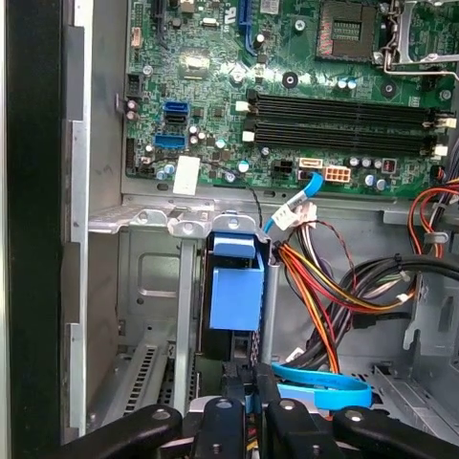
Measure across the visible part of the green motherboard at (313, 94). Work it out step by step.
Actual size ≈ 24.0 cm
Edges: (126, 84), (450, 102)
Apparent size = √((450 − 126)² + (102 − 84)²) = 324 px
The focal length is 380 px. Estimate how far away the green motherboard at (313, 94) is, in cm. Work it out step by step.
Distance = focal length × actual size / apparent size = 380 × 24.0 / 324 = 28.1 cm
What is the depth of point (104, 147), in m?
0.245
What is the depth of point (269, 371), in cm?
14.8
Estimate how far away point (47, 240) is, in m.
0.135
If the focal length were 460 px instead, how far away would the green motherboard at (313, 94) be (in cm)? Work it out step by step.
Distance = focal length × actual size / apparent size = 460 × 24.0 / 324 = 34.1 cm
